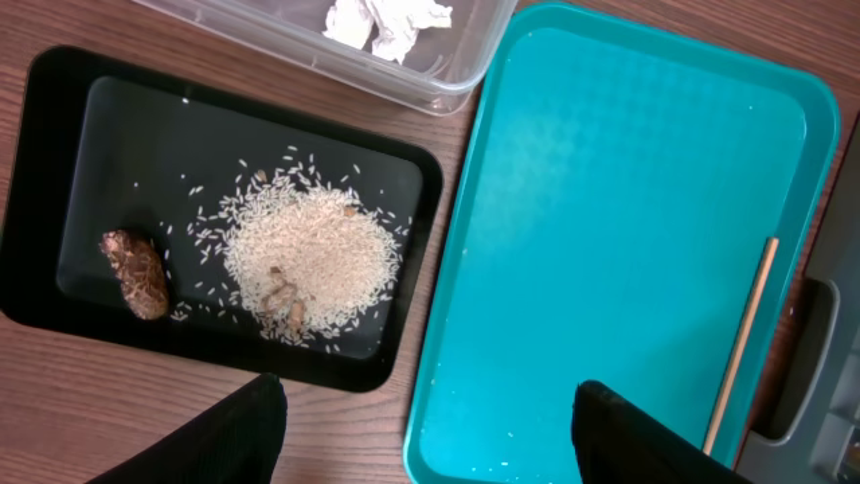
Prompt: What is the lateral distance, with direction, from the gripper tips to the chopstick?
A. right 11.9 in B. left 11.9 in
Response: A

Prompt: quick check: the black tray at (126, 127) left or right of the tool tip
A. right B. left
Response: B

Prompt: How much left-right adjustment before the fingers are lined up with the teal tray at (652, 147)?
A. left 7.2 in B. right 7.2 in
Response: B

